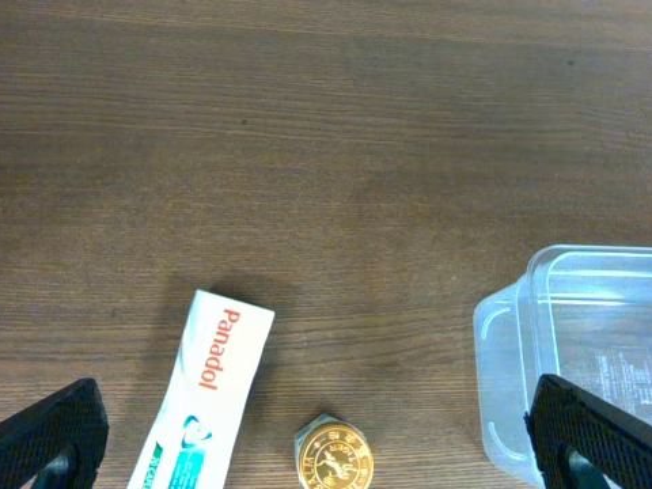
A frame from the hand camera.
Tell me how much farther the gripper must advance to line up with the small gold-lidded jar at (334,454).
roughly 87 millimetres
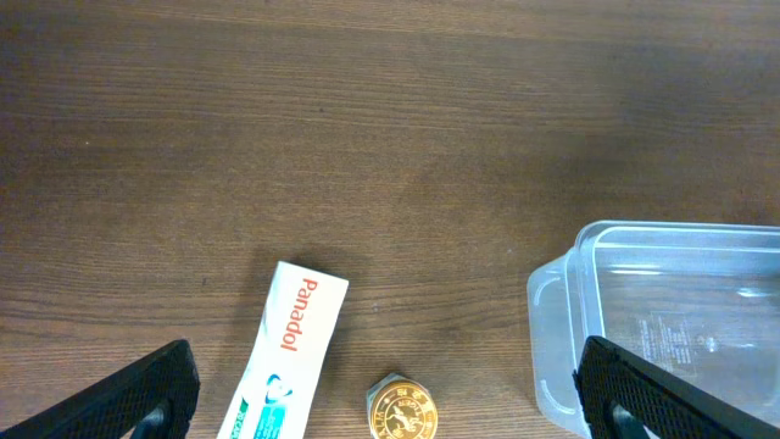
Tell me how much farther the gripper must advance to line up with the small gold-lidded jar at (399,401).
roughly 89 millimetres
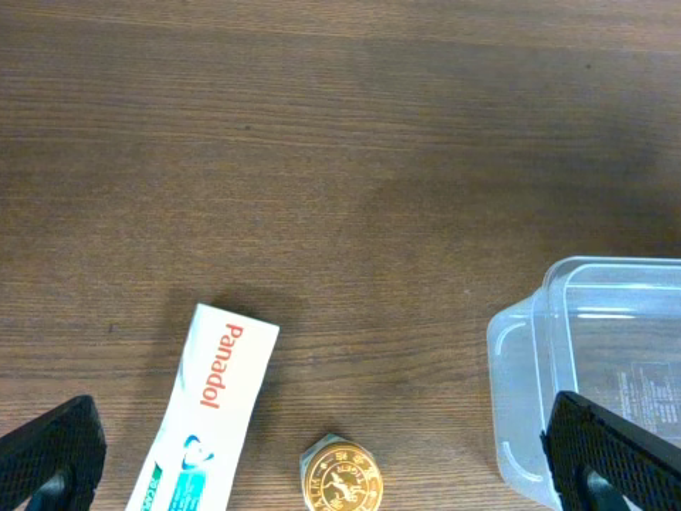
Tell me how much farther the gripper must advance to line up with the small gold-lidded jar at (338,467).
roughly 89 millimetres
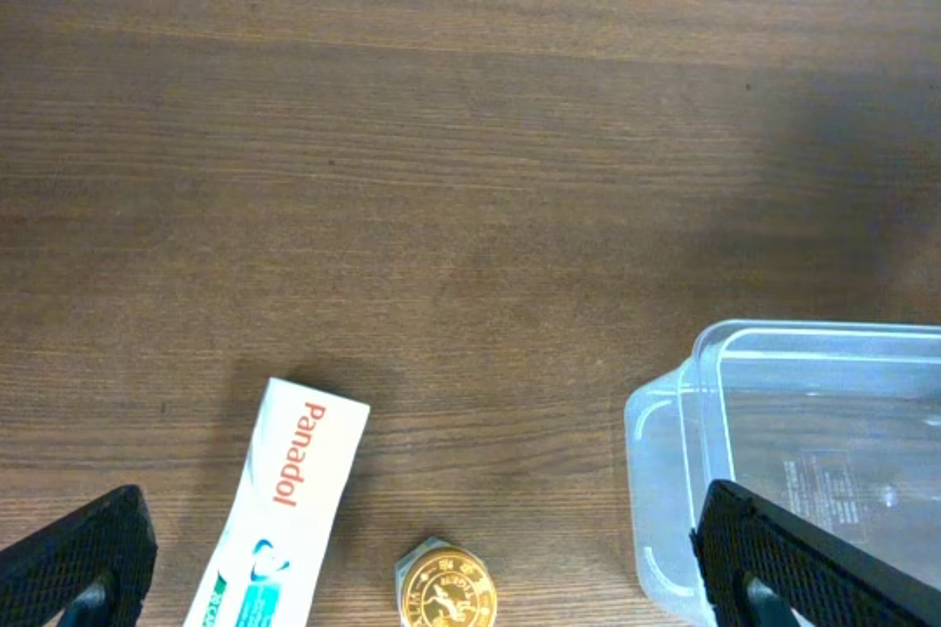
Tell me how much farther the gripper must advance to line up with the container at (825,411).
roughly 196 millimetres
